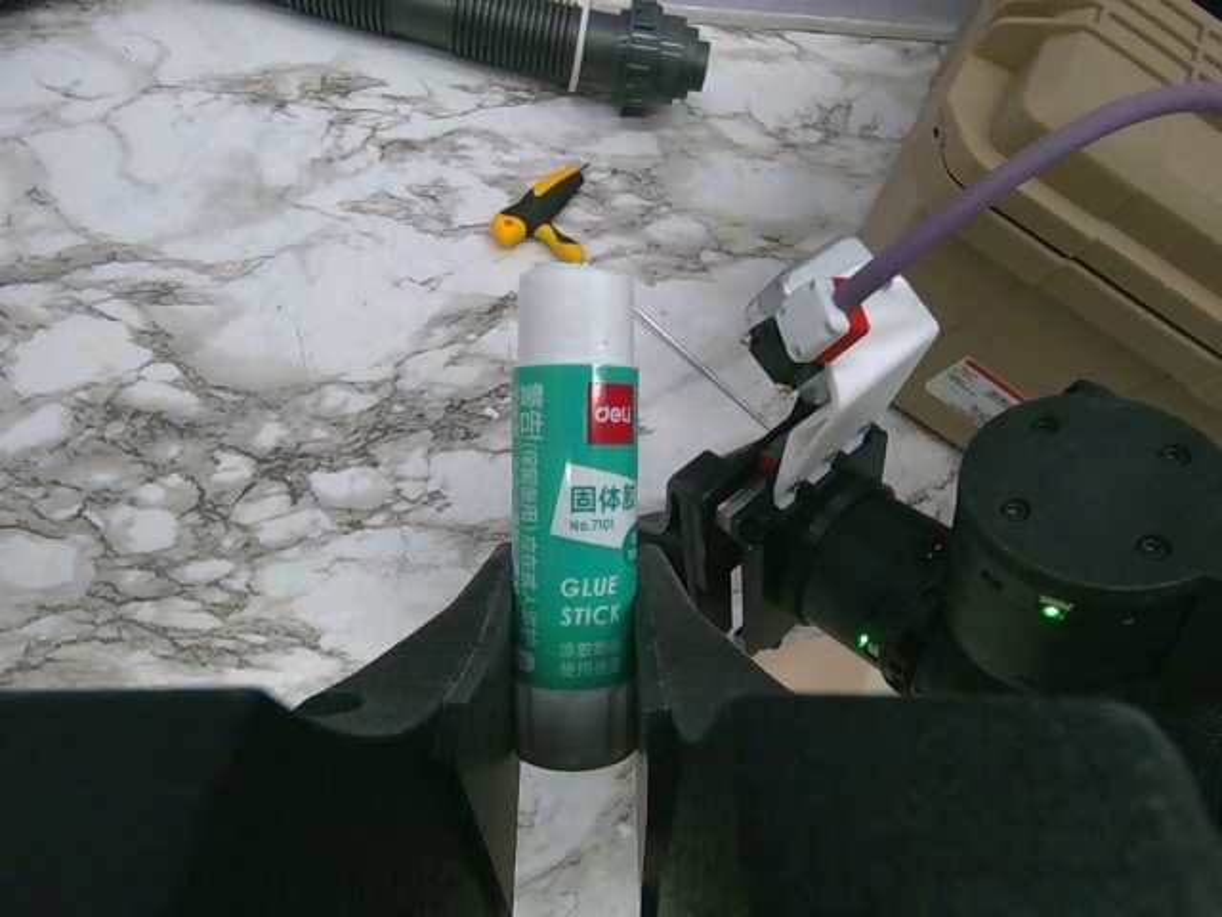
**Question:** Quick one: depth of the glue stick near (575, 377) (cm)? Tell me briefly.
**Answer:** About 10.7 cm from the camera.

**Question:** Measure the width of the white cap near (575, 306) from the image. Give it in cm. Tell me briefly.
**Answer:** Somewhere near 1.7 cm.

**Question:** please estimate depth for the white cap near (575, 306)
Give it in cm. Tell me briefly.
**Answer:** Around 10.8 cm.

**Question:** I need the actual distance from the glue stick near (575, 377) to the white cap near (575, 306), not the on-screen one. Give it in cm. Tell me briefly.
**Answer:** ~1.0 cm

